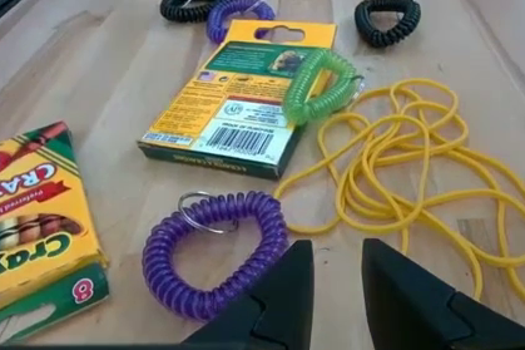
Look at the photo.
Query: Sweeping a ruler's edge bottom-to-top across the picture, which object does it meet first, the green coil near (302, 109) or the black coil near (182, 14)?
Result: The green coil.
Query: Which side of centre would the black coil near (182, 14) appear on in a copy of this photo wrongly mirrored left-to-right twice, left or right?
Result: Left.
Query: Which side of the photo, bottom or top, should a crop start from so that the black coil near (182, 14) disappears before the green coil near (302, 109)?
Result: Top.
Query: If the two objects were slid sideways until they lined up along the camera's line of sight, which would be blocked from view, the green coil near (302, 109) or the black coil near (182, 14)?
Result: The black coil.
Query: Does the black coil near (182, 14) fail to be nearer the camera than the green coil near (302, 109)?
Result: Yes.
